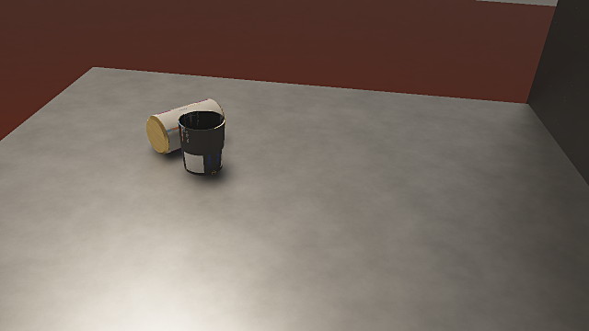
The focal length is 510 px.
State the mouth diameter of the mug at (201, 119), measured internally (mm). 68
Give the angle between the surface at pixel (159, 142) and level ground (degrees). 90
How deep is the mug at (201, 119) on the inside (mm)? 79
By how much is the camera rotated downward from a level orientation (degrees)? 31
